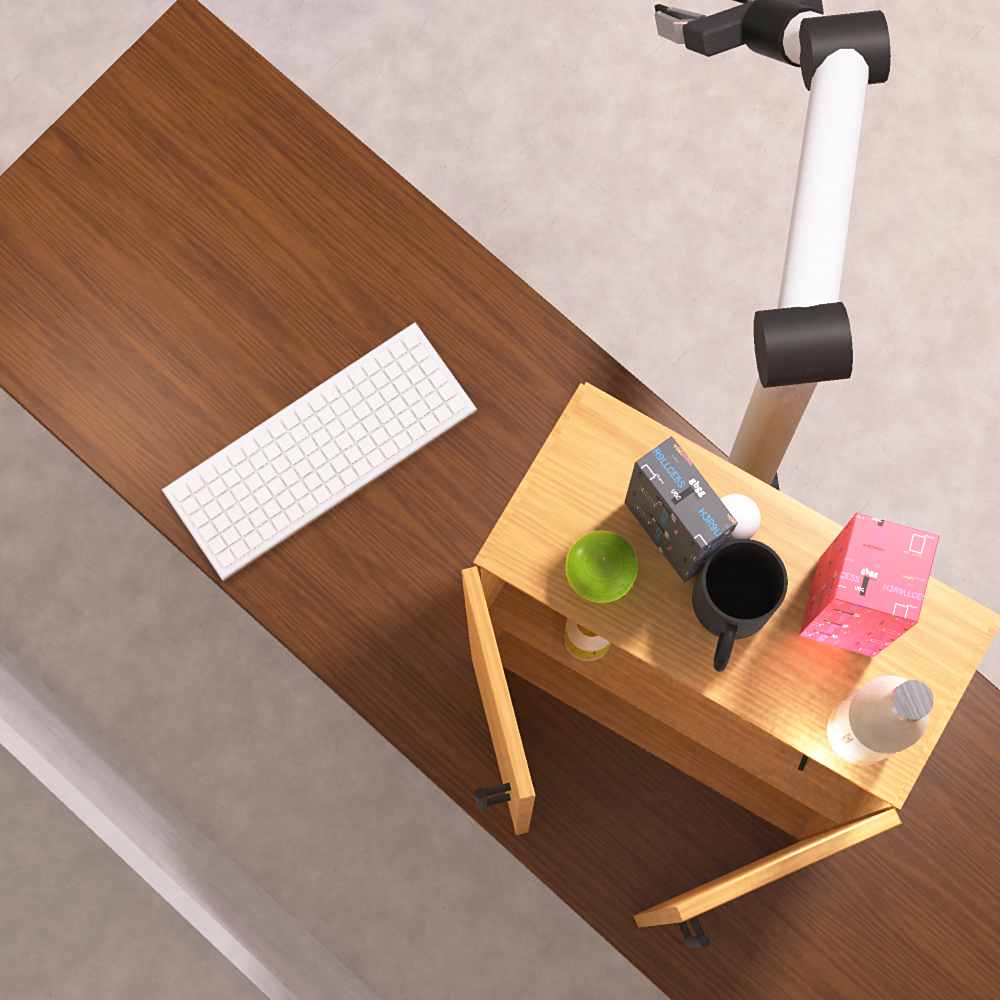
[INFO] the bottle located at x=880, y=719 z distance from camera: 1.61m
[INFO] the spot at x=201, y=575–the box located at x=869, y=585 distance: 1.85m
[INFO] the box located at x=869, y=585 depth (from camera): 1.61m
